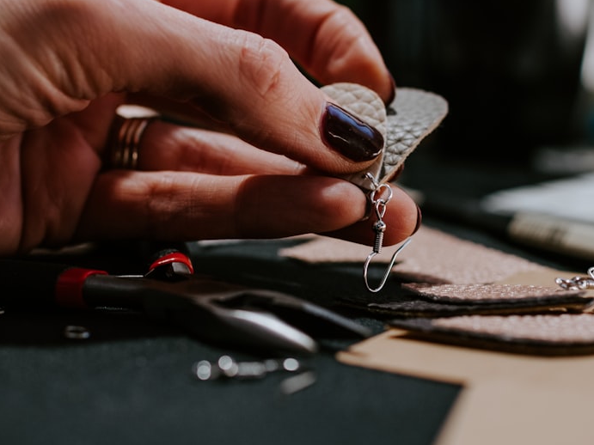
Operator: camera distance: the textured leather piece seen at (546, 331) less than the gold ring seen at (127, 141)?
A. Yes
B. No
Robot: A
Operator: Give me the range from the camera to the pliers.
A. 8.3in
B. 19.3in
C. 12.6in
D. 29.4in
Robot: A
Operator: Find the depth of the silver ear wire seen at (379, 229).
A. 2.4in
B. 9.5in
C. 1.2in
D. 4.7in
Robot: B
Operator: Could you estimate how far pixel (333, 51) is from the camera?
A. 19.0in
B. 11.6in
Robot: B
